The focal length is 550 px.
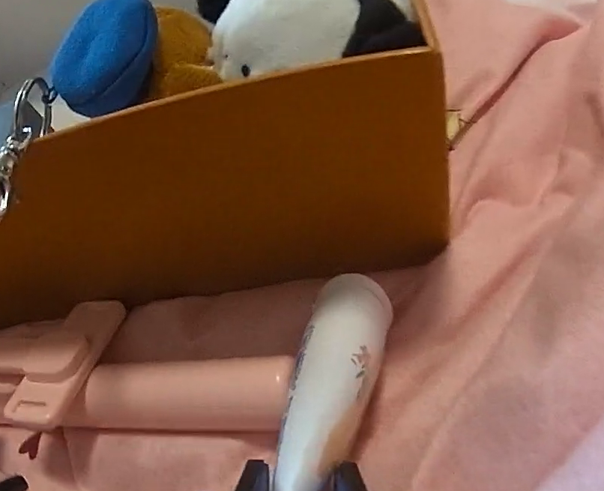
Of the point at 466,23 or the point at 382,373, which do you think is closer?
the point at 382,373

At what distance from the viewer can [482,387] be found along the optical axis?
15.7 centimetres

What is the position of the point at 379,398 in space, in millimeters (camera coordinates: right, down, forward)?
(27, 53, 190)

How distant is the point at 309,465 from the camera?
5.39 inches

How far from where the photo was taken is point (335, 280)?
0.650 ft

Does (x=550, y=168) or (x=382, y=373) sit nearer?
(x=382, y=373)

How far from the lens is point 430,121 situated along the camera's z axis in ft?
0.526

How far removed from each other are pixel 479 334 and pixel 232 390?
0.090 meters

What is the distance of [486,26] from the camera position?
28.6 cm

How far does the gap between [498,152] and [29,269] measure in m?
0.211

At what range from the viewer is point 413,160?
0.579 feet

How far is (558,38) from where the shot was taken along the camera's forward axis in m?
0.284

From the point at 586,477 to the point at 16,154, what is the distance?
171 millimetres

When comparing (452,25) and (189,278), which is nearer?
(189,278)

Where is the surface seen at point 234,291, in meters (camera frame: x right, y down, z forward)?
(-0.030, 0.020, 0.244)

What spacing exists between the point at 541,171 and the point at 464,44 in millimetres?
94

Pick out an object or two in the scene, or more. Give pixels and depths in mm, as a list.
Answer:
- blue plush [103,55]: 170 mm
- white tube [332,396]: 148 mm
- orange box [238,212]: 198 mm
- metal clip [2,175]: 144 mm
- pink selfie stick [163,388]: 208 mm
- panda plush [306,21]: 162 mm

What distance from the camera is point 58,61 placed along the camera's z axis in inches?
6.95
